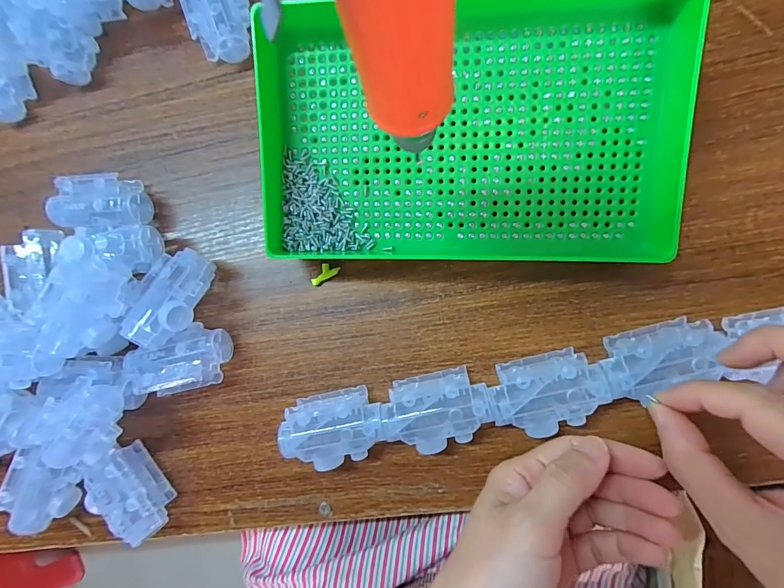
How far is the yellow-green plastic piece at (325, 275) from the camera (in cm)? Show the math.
Endpoints: (329, 263), (313, 286)
True size ≈ 2.0 cm
Size in pixels = √((329 − 313)² + (286 − 263)²) = 28 px
Focal length ≈ 390 px
Depth = focal length × true size ÷ size in pixels = 390 × 2.0 ÷ 28 = 27.9 cm
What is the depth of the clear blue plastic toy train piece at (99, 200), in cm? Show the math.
Endpoints: (45, 206), (152, 200)
True size ≈ 7.9 cm
Size in pixels = √((152 − 45)² + (206 − 200)²) = 107 px
Depth = focal length × true size ÷ size in pixels = 390 × 7.9 ÷ 107 = 28.8 cm
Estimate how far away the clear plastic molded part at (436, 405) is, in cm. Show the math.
Endpoints: (386, 411), (489, 411)
True size ≈ 6.7 cm
Size in pixels = 489 − 386 = 103 px
Depth = focal length × true size ÷ size in pixels = 390 × 6.7 ÷ 103 = 25.4 cm
